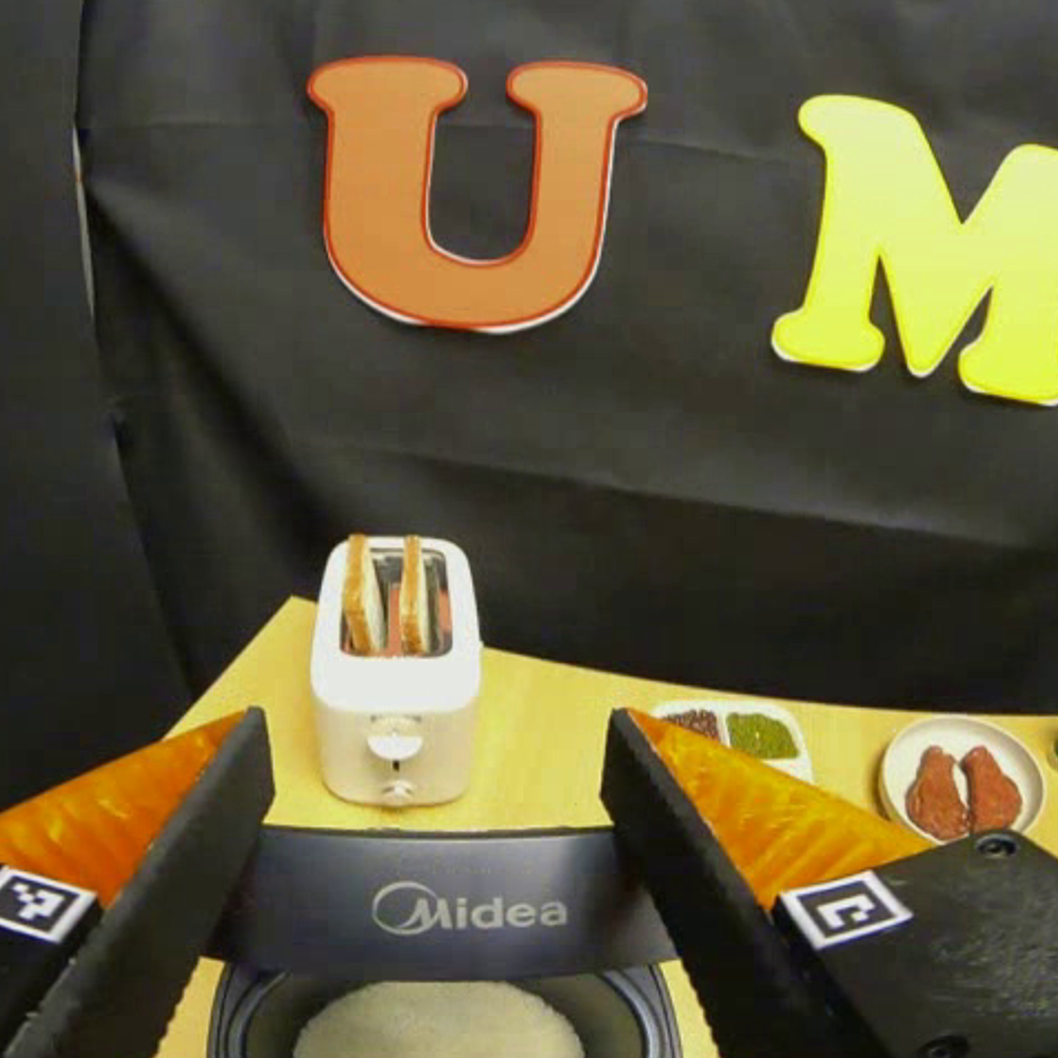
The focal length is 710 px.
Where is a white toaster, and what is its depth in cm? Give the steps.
Position in the image: (395, 675)
Edge pixels: (311, 669), (480, 674)
Size in pixels = √((480 - 311)² + (674 - 669)²) = 169 px
True size ≈ 10.7 cm
Depth = focal length · true size / size in pixels = 710 · 10.7 / 169 = 45.0 cm
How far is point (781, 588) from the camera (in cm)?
65.6
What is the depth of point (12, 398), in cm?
60.4
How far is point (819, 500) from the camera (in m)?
0.620
